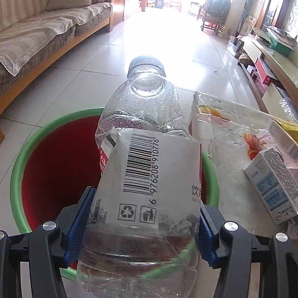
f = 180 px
The scene depth at the red bin at pixel (20, 183) is 16.9 centimeters.
The camera is separated from the empty plastic bottle at pixel (140, 170) by 7.9 centimeters.
Seen from the camera, of the spot at (90, 211) and the spot at (17, 118) the further one is the spot at (17, 118).
The direct distance between the red bin at pixel (20, 183) and the empty plastic bottle at pixel (140, 170) works out to 17.0 centimeters.
From where the picture was taken, the spot at (141, 241) is about 7.0 centimeters away.
